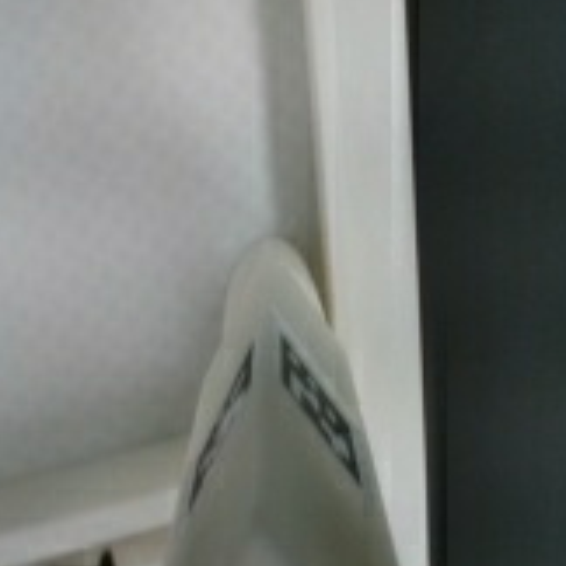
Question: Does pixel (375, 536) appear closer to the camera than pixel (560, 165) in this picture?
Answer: yes

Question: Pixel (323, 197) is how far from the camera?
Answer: About 0.169 m.

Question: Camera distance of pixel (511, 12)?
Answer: Maybe 0.187 m.

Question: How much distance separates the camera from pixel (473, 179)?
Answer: Close to 0.193 m.

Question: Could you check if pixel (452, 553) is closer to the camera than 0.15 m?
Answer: no

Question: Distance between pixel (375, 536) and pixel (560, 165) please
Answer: Just about 0.139 m.

